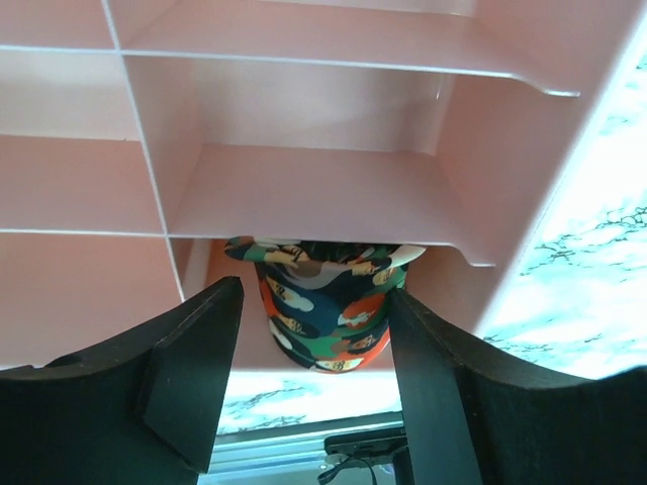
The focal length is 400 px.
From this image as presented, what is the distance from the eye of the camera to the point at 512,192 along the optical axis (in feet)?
0.411

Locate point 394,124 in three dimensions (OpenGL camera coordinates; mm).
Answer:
(32, 57, -183)

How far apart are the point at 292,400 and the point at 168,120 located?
291mm

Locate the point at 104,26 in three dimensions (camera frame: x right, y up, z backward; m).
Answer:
(-0.061, 0.060, -0.107)

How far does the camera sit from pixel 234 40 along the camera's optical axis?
0.108 meters

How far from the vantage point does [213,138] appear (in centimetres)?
18.6

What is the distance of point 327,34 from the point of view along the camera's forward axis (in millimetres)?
119

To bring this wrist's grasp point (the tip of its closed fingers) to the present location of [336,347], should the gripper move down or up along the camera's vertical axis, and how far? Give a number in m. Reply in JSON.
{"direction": "down", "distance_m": 0.019}

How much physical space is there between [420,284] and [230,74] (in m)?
0.127

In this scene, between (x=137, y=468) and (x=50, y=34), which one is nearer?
(x=137, y=468)

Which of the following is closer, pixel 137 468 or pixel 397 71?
pixel 137 468

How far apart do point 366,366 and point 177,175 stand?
0.108m

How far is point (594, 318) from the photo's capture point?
29.0cm

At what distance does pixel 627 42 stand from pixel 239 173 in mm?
134

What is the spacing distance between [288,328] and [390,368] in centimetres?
5.1

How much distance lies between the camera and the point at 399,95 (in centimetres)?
17.4

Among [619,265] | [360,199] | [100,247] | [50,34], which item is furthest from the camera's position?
[619,265]

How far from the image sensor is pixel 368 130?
0.607 feet

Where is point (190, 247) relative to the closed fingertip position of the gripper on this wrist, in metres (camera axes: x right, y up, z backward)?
(-0.051, 0.019, -0.018)

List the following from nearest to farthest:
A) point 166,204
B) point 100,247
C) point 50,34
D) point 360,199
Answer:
point 50,34
point 166,204
point 360,199
point 100,247

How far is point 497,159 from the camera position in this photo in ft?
0.438

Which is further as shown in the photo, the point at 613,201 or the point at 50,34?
the point at 613,201

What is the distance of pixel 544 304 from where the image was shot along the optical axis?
277 millimetres

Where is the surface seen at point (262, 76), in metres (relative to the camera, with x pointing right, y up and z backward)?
(-0.027, 0.072, -0.167)

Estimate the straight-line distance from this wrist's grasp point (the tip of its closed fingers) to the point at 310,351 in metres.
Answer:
0.022

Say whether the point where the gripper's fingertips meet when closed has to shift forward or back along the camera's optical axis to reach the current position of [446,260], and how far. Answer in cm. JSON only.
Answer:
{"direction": "forward", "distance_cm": 1.9}

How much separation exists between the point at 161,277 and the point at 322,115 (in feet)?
0.364
